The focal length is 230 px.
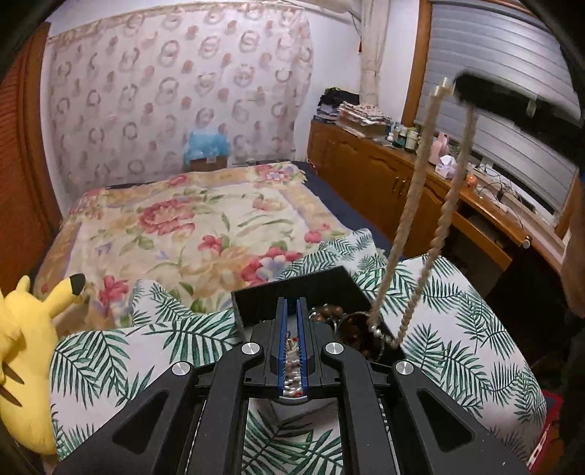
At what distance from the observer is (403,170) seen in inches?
48.14

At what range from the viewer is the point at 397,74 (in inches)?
51.97

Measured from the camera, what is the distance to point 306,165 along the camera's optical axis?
4.537ft

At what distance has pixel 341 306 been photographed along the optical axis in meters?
0.253

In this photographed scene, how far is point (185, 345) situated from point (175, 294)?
0.405 m

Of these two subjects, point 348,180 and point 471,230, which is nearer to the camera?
point 471,230

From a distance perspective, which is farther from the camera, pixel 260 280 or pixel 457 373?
pixel 260 280

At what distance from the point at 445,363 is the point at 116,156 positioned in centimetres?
214.6

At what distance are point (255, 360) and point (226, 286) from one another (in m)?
0.568

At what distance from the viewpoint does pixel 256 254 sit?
28.24 inches

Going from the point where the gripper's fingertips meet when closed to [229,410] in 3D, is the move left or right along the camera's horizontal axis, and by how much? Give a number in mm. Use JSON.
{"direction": "left", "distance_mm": 16}

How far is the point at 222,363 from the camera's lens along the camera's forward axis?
0.216ft

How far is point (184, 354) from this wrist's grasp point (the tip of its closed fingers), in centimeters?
15.2

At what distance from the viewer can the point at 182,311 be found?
501 millimetres

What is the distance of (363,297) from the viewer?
0.726ft

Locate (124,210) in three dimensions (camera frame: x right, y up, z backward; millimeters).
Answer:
(-806, 184, -846)

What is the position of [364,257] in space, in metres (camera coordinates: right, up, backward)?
(0.244, -0.028, -0.737)

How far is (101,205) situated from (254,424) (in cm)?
119.0

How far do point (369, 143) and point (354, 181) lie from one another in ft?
1.105

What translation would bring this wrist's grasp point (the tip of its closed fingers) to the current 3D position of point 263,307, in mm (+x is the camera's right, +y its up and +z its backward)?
(-30, -25, -95)

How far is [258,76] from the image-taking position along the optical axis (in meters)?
1.434

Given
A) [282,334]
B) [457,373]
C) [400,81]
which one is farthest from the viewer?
[400,81]

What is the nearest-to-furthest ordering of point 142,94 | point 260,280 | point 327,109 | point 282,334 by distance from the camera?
point 282,334 < point 260,280 < point 142,94 < point 327,109

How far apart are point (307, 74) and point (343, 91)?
35.9 centimetres

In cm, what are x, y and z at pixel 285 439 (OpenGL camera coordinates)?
(-0.7, -17.4, -15.0)

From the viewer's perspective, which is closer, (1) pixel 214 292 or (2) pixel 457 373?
(2) pixel 457 373

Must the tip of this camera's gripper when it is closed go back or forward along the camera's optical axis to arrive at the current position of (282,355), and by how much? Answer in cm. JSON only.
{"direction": "back", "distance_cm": 5.5}
